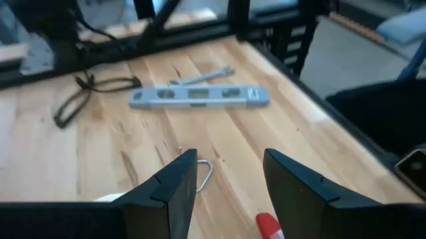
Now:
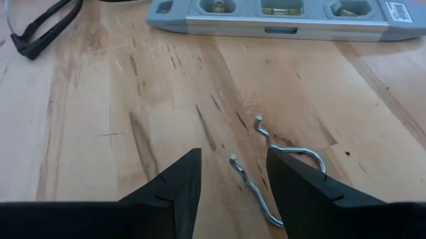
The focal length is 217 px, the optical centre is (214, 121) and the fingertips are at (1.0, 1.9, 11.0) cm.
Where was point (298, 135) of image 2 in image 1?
[202, 155]
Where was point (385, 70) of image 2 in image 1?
[247, 122]
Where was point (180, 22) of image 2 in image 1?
[146, 103]
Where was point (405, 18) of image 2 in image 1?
[255, 96]
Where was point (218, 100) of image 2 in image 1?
[166, 142]
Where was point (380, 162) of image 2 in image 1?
[237, 163]
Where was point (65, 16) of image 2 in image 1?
[80, 103]
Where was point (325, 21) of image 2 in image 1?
[218, 99]
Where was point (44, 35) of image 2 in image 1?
[69, 114]
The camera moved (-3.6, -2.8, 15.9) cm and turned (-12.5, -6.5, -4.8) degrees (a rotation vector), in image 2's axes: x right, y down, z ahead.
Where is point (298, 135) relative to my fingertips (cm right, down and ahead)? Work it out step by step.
Same point in image 1: (202, 155)
Lens distortion: small
With the camera's turn undone = (202, 155) rotated by (12.5, 6.5, 4.8) degrees = (226, 107)
Parallax in x = 226 - 298 = -72 px
Pixels from centre = 226 - 214 = 12 px
Depth = (focal length · move right - pixels from centre · move ahead) / parallax = (217 · (-3.6) - 12 · 15.9) / (-72) = (-781.2 - 190.8) / (-72) = -972 / (-72) = 13.5 cm
Right of the camera = (x - centre x) · depth / focal length = (298 - 214) · 13.5 / 217 = 5.2 cm
Down from the camera = (y - centre y) · depth / focal length = (135 - 121) · 13.5 / 217 = 0.9 cm
From the fingertips = (right, down, depth) - fingertips = (5.2, 0.9, 13.5) - (1.0, 1.9, 11.0) = (4.2, -1.0, 2.5) cm
Between the fingers? no
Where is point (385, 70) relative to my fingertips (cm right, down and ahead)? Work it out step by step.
Same point in image 1: (247, 122)
Lens distortion: small
With the camera's turn undone = (247, 122) rotated by (12.5, 6.5, 4.8) degrees = (276, 77)
Parallax in x = 276 - 385 = -109 px
Pixels from centre = 276 - 214 = 62 px
Depth = (focal length · move right - pixels from centre · move ahead) / parallax = (217 · (-3.6) - 62 · 15.9) / (-109) = (-781.2 - 985.8) / (-109) = -1767 / (-109) = 16.2 cm
Right of the camera ≈ 12.9 cm
Down from the camera ≈ -3.9 cm
From the fingertips = (right, down, depth) - fingertips = (12.9, -3.9, 16.2) - (1.0, 1.9, 11.0) = (11.9, -5.8, 5.2) cm
Between the fingers? no
